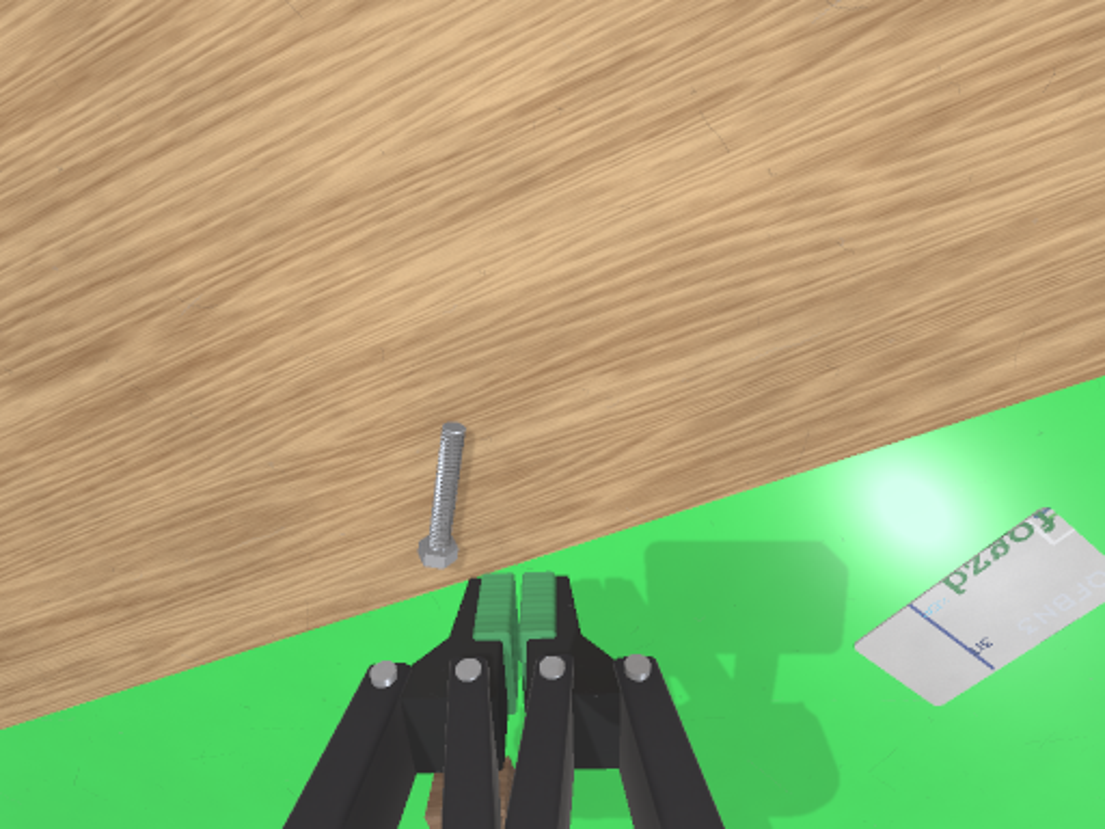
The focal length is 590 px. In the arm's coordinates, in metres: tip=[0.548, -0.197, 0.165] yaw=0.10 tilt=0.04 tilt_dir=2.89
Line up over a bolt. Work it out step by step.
Bolt: pixel (443, 506)
Going straight down, the gripper lands at: (538, 453)
Gap right in the picture ≈ -0.033 m
Gap up in the picture ≈ -0.015 m
Picture right, in the arm's axes = (cos(yaw), sin(yaw)) = (cos(0.10), sin(0.10)) = (0.995, 0.100)
Picture up, in the arm's axes = (-sin(yaw), cos(yaw)) = (-0.100, 0.995)
Move = gap right * picture right + gap up * picture up = -0.033 * (0.995, 0.100) + (-0.015) * (-0.100, 0.995) = (-0.031, -0.018) m
Goal = tip + move = (0.548, -0.197) + (-0.031, -0.018) = (0.517, -0.215) m
Length of the move = sqrt((-0.031)^2 + (-0.018)^2) = 0.036 m
Already lined up (within 0.02 m)? 0.036 >= 0.02, so no
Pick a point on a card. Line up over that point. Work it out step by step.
Card: pixel (991, 609)
Going straight down, the gripper lands at: (538, 453)
Gap right in the picture ≈ 0.169 m
Gap up in the picture ≈ -0.069 m
Picture right, in the arm's axes = (cos(yaw), sin(yaw)) = (cos(0.10), sin(0.10)) = (0.995, 0.100)
Picture up, in the arm's axes = (-sin(yaw), cos(yaw)) = (-0.100, 0.995)
Move = gap right * picture right + gap up * picture up = 0.169 * (0.995, 0.100) + (-0.069) * (-0.100, 0.995) = (0.175, -0.052) m
Goal = tip + move = (0.548, -0.197) + (0.175, -0.052) = (0.723, -0.249) m
Length of the move = sqrt(0.175^2 + (-0.052)^2) = 0.183 m
Already lined up (within 0.02 m)? 0.183 >= 0.02, so no
